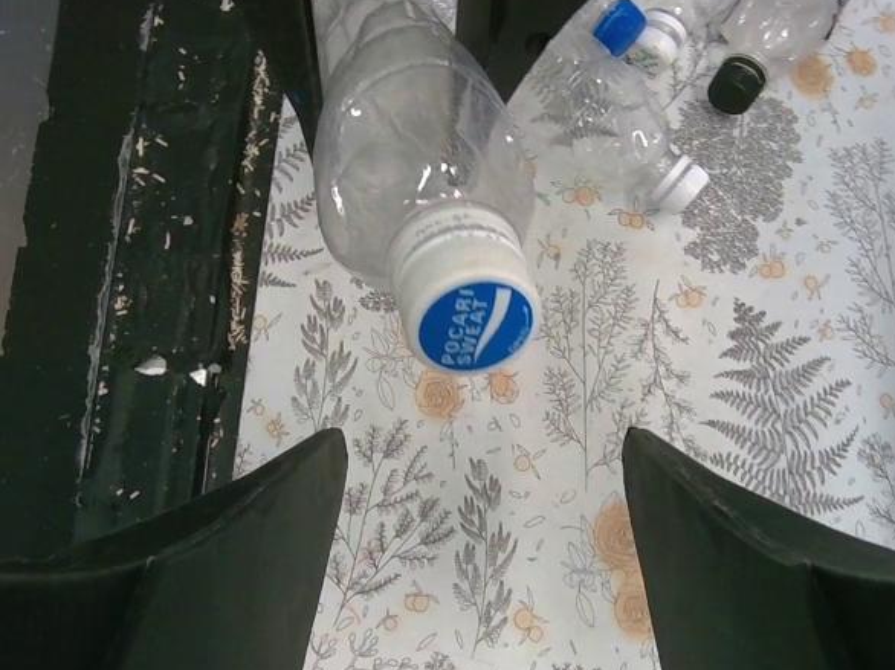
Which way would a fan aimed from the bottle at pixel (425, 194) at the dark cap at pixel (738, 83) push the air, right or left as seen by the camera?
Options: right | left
right
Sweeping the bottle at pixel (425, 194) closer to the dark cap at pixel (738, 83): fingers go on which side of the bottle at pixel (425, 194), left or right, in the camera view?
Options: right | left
left
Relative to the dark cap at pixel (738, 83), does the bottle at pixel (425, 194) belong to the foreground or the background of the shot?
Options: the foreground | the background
the foreground
